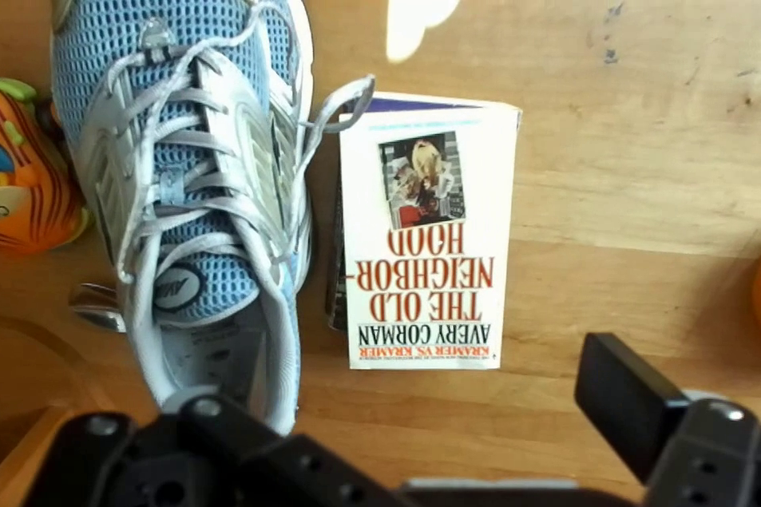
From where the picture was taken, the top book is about 38 centimeters away.
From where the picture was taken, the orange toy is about 39 centimeters away.
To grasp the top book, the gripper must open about 11 centimeters.
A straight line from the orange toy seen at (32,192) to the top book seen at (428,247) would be 26 centimeters long.
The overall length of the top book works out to 18 centimeters.
